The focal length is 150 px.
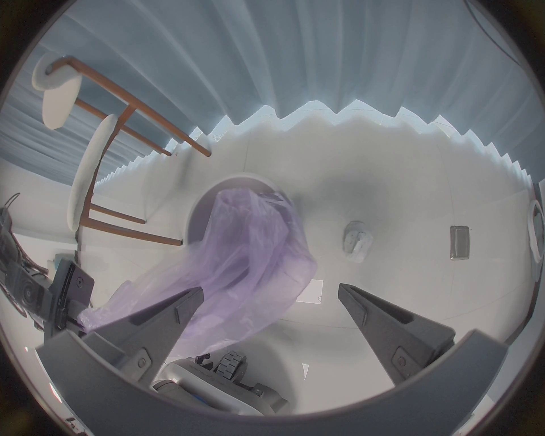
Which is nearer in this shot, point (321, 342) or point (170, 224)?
point (321, 342)

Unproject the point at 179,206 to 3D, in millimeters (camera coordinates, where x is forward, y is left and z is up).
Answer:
(627, 437, 60)

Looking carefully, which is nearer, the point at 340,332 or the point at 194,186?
the point at 340,332

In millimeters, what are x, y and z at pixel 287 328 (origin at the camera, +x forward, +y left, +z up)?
(409, -50, -355)

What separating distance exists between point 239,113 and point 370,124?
0.527 meters

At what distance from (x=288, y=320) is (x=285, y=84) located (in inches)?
30.62

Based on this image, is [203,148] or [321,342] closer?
[321,342]

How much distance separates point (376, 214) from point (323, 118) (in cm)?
42.2

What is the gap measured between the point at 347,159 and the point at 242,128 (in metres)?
0.474

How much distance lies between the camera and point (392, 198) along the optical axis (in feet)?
1.269

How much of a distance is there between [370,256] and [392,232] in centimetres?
10.3

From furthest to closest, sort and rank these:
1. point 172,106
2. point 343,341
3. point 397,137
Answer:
point 172,106
point 397,137
point 343,341

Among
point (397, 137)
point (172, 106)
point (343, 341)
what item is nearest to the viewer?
point (343, 341)

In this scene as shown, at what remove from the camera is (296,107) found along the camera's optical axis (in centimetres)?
49.8

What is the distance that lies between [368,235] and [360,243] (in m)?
0.060

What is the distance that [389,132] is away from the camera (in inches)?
16.39

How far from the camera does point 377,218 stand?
393 mm

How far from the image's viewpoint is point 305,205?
465 millimetres

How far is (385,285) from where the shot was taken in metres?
0.350

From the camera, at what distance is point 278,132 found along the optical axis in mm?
548

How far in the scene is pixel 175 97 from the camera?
15.55 inches

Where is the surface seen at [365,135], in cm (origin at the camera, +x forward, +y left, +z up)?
(44.4, -34.9, 31.0)

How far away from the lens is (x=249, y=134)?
23.16 inches
